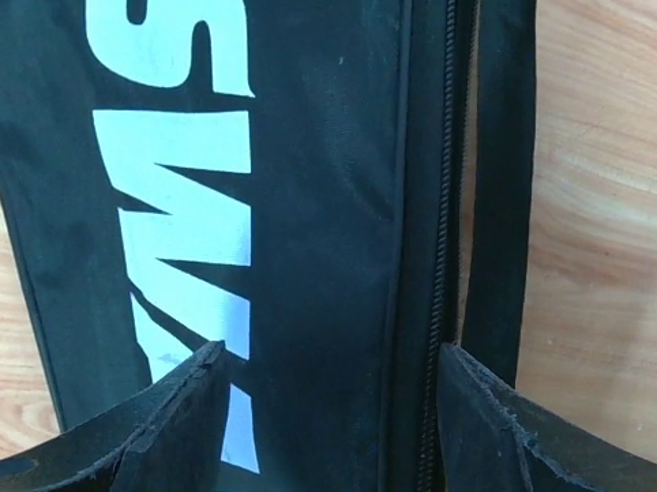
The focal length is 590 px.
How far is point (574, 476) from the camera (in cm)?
7.3
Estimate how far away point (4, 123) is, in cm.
19.7
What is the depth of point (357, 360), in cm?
16.0
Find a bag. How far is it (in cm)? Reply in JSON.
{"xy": [220, 96], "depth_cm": 16.9}
